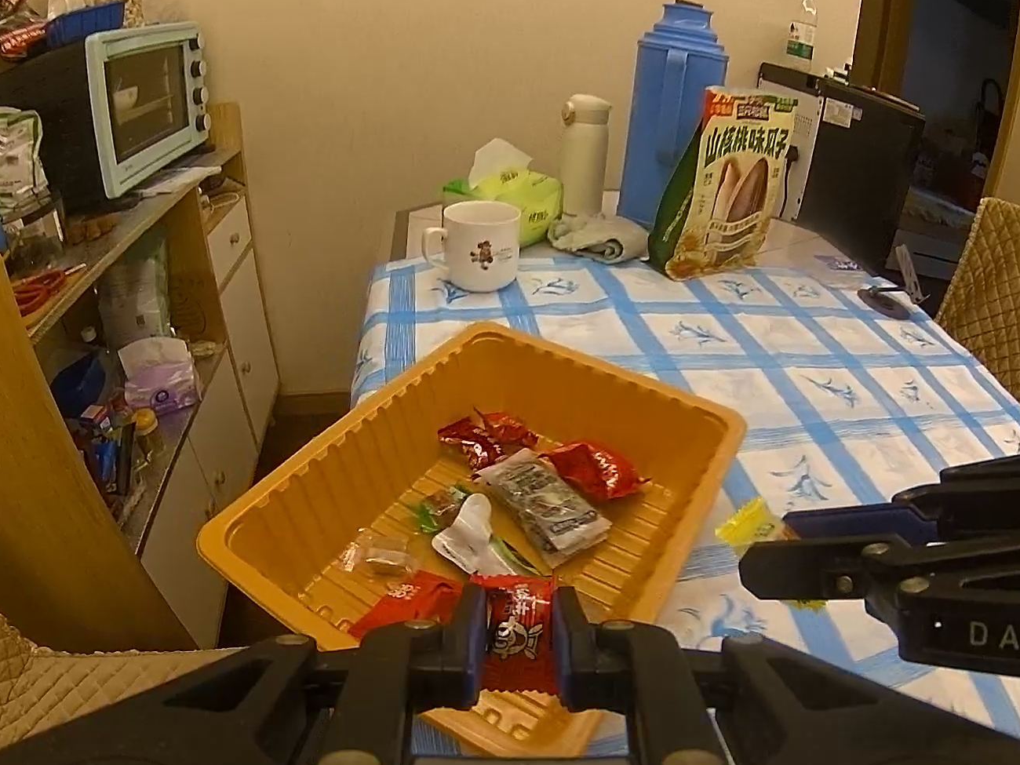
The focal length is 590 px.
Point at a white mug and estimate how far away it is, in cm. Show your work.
Location: (478, 237)
Edges: (421, 243), (518, 247)
Size in the image = √((518 − 421)² + (247 − 243)²) = 97 px
Physical size ≈ 10.3 cm
Depth = focal length × physical size / size in the image = 590 × 10.3 / 97 = 62.6 cm
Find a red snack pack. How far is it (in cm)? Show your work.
Location: (595, 471)
Edges: (565, 444), (627, 494)
Size in the image = √((627 − 565)² + (494 − 444)²) = 80 px
Physical size ≈ 5.2 cm
Depth = focal length × physical size / size in the image = 590 × 5.2 / 80 = 38.4 cm
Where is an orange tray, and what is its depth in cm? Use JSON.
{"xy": [277, 541], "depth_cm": 30.6}
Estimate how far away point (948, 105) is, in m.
2.873
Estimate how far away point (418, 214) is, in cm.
81.8
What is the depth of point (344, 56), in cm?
101.9
